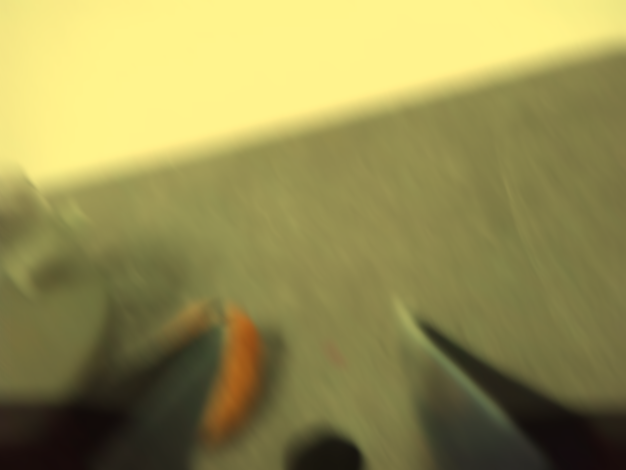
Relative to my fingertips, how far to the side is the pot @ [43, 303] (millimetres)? left: 187 mm
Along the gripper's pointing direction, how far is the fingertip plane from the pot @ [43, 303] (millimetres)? 148 mm
